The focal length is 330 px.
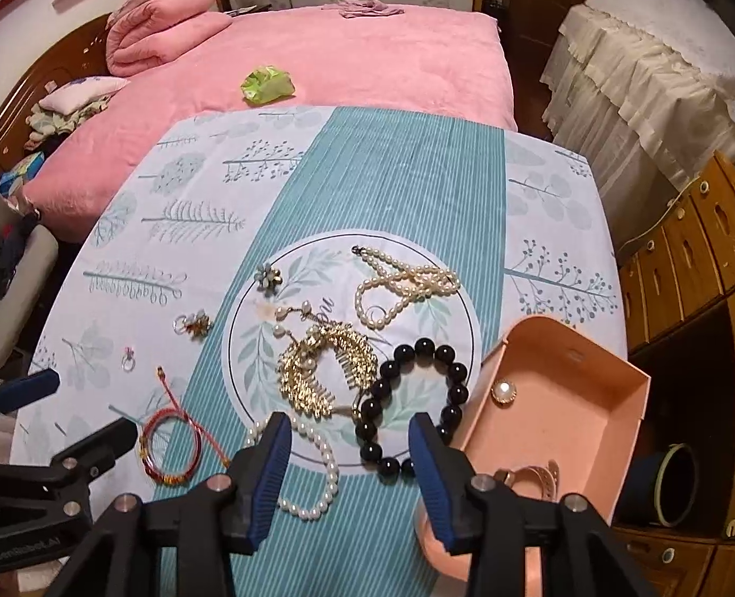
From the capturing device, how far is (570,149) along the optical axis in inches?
44.04

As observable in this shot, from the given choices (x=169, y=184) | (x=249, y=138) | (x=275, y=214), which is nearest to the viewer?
(x=275, y=214)

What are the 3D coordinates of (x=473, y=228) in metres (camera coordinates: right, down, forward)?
(0.100, -0.067, 0.292)

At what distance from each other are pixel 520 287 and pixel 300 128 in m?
0.329

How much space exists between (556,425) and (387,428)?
0.432ft

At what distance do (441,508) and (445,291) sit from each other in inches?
7.97

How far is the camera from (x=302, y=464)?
0.202m

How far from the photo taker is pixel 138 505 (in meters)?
0.054

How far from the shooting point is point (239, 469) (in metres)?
0.076

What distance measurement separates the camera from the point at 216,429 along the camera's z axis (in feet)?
0.703

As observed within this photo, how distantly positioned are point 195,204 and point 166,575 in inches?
14.95

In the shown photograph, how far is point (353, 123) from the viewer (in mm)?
382

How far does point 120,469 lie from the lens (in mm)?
194

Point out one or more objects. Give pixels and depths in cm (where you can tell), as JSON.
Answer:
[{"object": "watch", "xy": [529, 475], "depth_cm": 18.8}, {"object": "black bead bracelet", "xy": [415, 406]}]

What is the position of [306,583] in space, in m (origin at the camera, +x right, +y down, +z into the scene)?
(-0.040, 0.197, 0.159)

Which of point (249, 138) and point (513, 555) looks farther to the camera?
point (249, 138)

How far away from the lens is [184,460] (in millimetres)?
202

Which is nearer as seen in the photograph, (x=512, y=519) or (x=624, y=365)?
(x=512, y=519)
